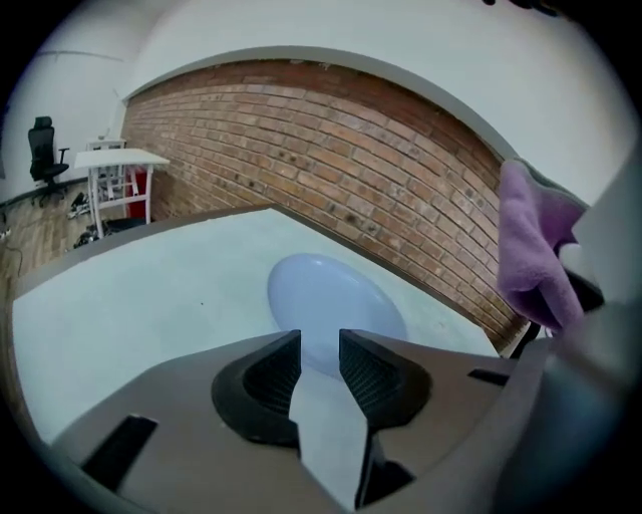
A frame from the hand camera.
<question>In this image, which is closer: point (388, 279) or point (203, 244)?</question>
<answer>point (203, 244)</answer>
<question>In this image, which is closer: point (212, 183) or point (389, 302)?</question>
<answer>point (389, 302)</answer>
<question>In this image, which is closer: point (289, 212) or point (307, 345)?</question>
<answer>point (307, 345)</answer>
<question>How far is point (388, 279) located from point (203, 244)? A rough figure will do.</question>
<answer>around 504 millimetres</answer>
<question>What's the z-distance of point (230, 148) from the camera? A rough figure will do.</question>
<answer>around 607 millimetres</answer>
